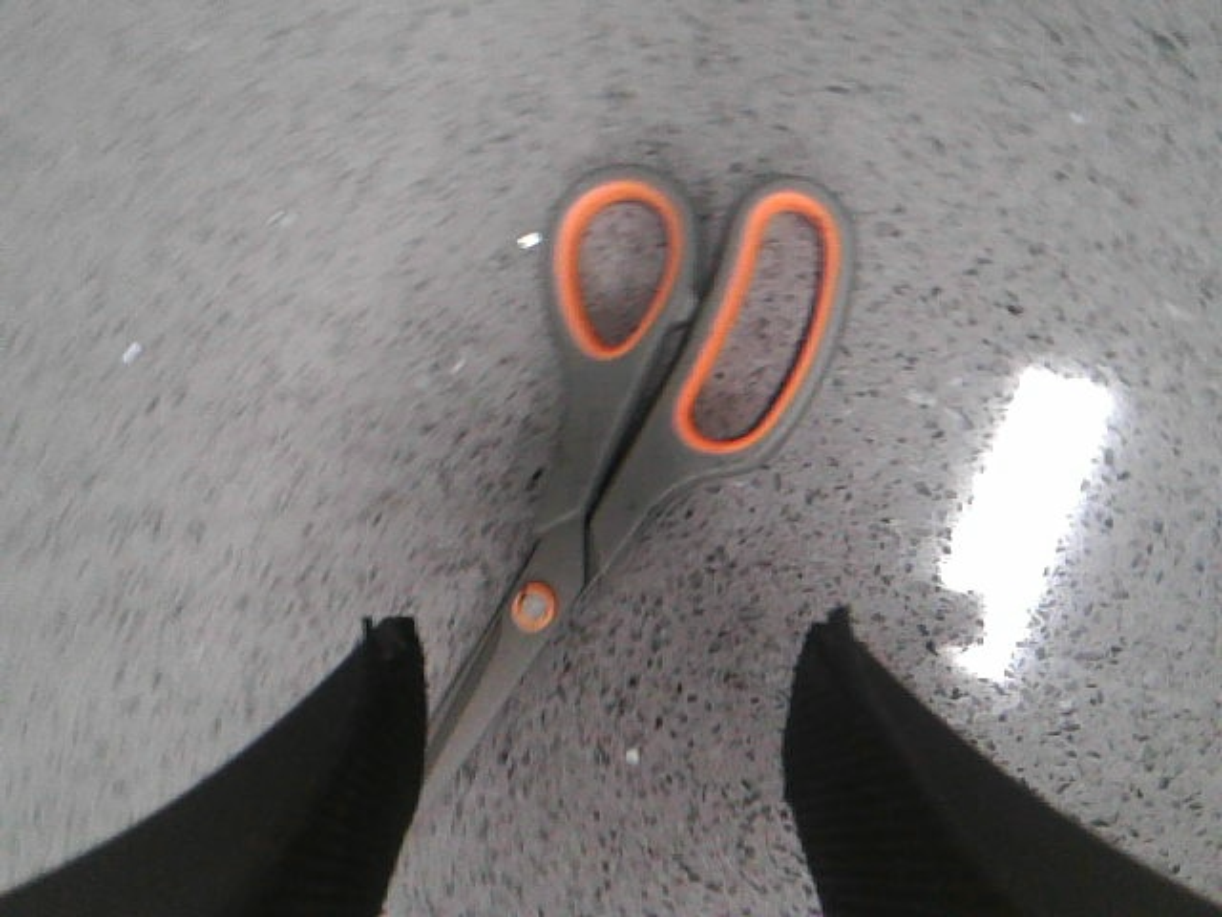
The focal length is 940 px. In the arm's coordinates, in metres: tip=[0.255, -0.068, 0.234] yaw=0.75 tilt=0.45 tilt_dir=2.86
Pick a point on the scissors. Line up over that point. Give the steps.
Scissors: at (634, 447)
Going straight down, the gripper lands at: (711, 568)
Error right in the picture ≈ -0.019 m
Error up in the picture ≈ 0.028 m
Picture right, in the arm's axes = (cos(yaw), sin(yaw)) = (cos(0.75), sin(0.75)) = (0.732, 0.682)
Picture up, in the arm's axes = (-sin(yaw), cos(yaw)) = (-0.682, 0.732)
Move = error right × picture right + error up × picture up = -0.019 × (0.732, 0.682) + 0.028 × (-0.682, 0.732) = (-0.033, 0.008) m
Goal = tip + move = (0.255, -0.068) + (-0.033, 0.008) = (0.222, -0.060) m
Distance to move = √((-0.033)² + 0.008²) = 0.034 m
Lined up before the move (within 0.02 m)? 0.034 ≥ 0.02, so no
